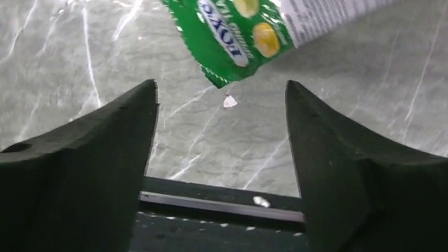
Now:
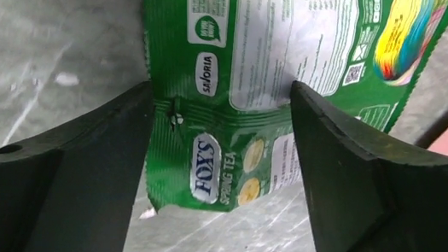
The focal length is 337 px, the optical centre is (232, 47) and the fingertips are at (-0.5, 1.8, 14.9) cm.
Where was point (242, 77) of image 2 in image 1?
out of view
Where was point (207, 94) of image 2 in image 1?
out of view
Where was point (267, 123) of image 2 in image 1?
out of view
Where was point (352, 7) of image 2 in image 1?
out of view
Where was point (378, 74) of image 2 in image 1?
out of view
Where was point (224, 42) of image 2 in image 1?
out of view
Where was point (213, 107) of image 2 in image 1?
out of view
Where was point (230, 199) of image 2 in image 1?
[252, 51]
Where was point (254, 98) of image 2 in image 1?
out of view
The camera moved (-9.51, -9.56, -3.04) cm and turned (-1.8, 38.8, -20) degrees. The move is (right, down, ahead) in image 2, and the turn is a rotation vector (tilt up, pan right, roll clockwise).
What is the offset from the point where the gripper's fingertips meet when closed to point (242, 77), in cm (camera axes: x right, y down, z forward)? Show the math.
Same point in image 1: out of view, so can't triangulate
Estimated depth ≈ 13.8 cm
Right of the camera = (x - centre x) · depth / focal length = (242 - 232) · 13.8 / 337 = 0.4 cm
Down from the camera = (y - centre y) · depth / focal length = (77 - 47) · 13.8 / 337 = 1.2 cm
From the fingertips = (right, down, depth) - fingertips = (0.4, 1.2, 13.8) - (-0.5, 1.8, 14.9) = (0.9, -0.6, -1.1) cm
If I closed now, would that point be between the fingertips? maybe
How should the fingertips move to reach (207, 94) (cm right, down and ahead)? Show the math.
Same point in image 1: out of view, so can't triangulate
Estimated depth ≈ 14.1 cm
Right of the camera = (x - centre x) · depth / focal length = (207 - 232) · 14.1 / 337 = -1.0 cm
Down from the camera = (y - centre y) · depth / focal length = (94 - 47) · 14.1 / 337 = 2.0 cm
From the fingertips = (right, down, depth) - fingertips = (-1.0, 2.0, 14.1) - (-0.5, 1.8, 14.9) = (-0.5, 0.2, -0.8) cm
If I closed now, would that point be between the fingertips? yes
